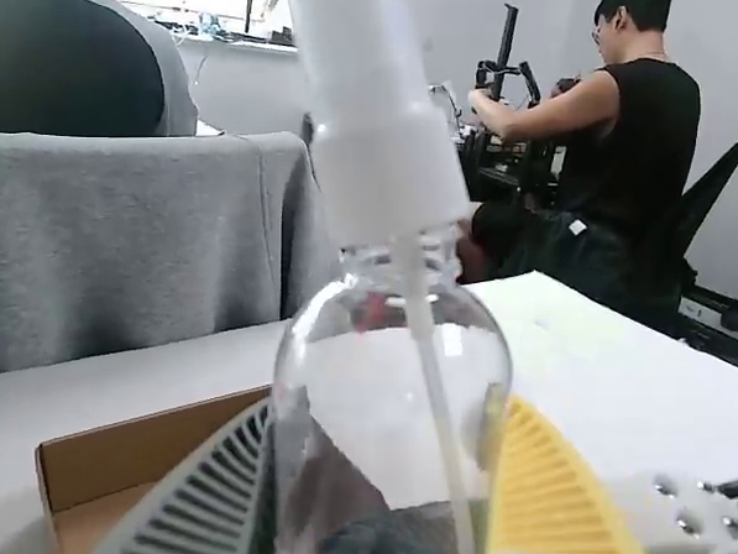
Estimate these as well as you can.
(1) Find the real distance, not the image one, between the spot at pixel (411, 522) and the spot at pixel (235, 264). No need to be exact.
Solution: 19 in.
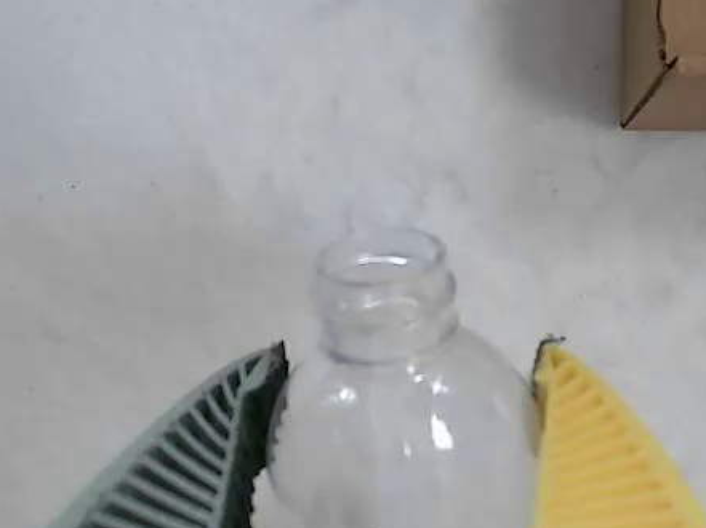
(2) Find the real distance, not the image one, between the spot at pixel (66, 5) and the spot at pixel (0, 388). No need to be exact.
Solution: 5 in.
